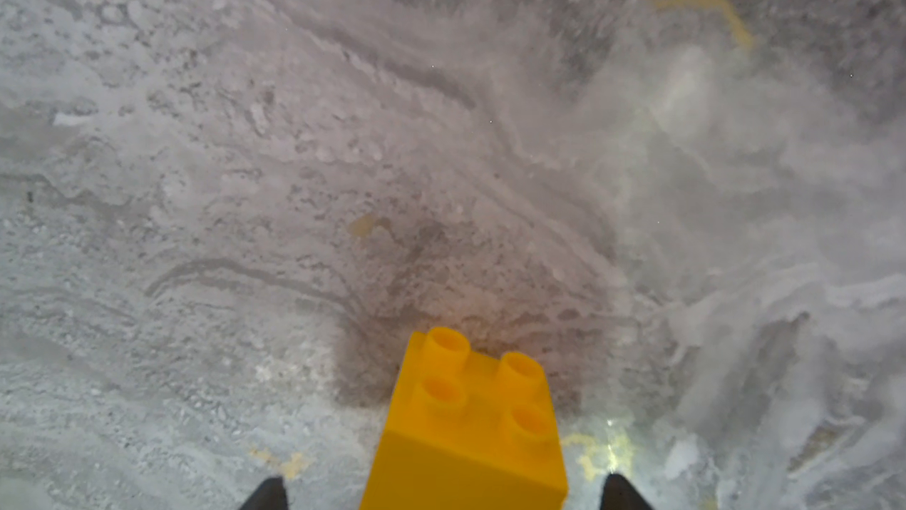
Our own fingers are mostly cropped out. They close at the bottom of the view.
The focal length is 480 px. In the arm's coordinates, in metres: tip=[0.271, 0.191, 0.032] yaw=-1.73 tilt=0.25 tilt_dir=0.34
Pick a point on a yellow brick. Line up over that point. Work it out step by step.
Yellow brick: at (462, 503)
Where the gripper would land: (434, 504)
Offset right in the picture ~ 0.006 m
Offset up in the picture ~ 0.011 m
Picture right, in the arm's axes = (cos(yaw), sin(yaw)) = (cos(-1.73), sin(-1.73)) = (-0.159, -0.987)
Picture up, in the arm's axes = (-sin(yaw), cos(yaw)) = (0.987, -0.159)
Move = offset right * picture right + offset up * picture up = 0.006 * (-0.159, -0.987) + 0.011 * (0.987, -0.159) = (0.010, -0.008) m
New position = tip + move = (0.271, 0.191) + (0.010, -0.008) = (0.281, 0.183) m
Length of the move = sqrt(0.010**2 + (-0.008)**2) = 0.013 m
Lined up before the move (within 0.02 m)? 0.013 < 0.02, so yes
